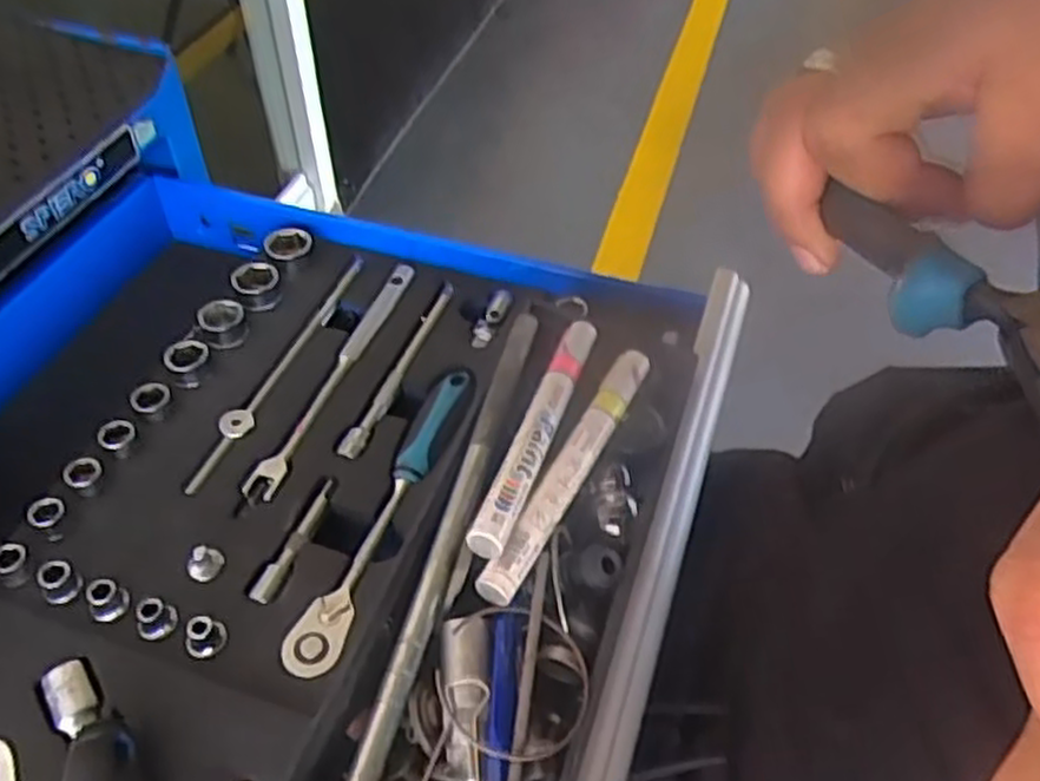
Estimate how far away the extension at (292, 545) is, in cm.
42.6
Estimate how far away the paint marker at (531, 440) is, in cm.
38.6
